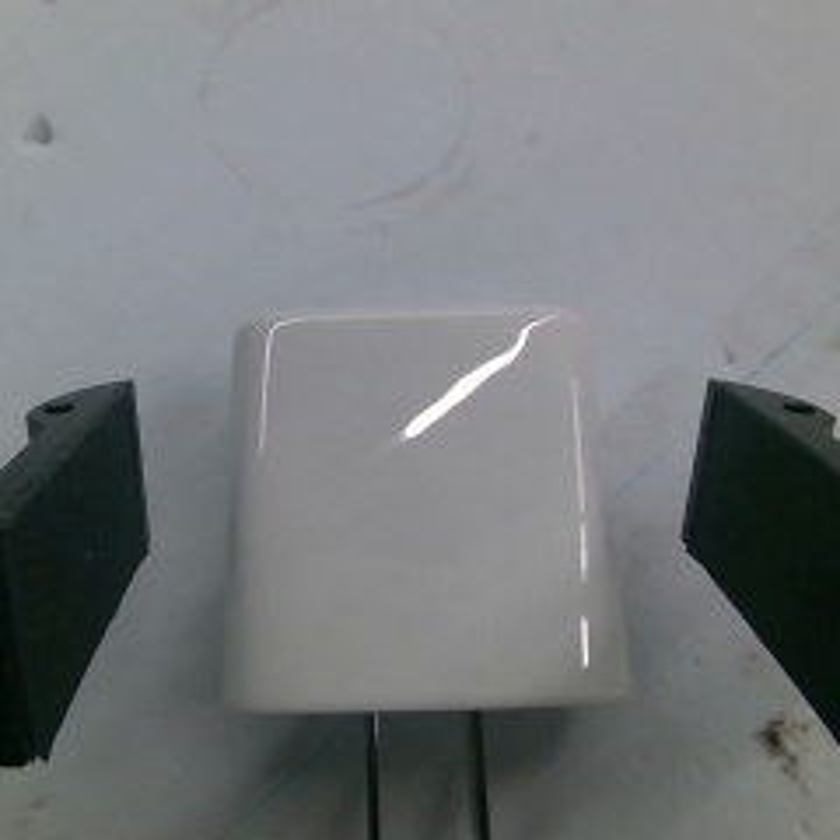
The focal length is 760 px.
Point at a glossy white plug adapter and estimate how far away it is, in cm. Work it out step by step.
Position in the image: (425, 596)
Endpoints: (421, 314), (429, 710)
Span in the image = √((429 - 421)² + (710 - 314)²) = 396 px
Real span ≈ 4.7 cm
Depth = focal length · real span / span in the image = 760 · 4.7 / 396 = 9.0 cm
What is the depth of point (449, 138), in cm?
13.8
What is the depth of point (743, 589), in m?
0.086
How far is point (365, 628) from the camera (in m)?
0.085
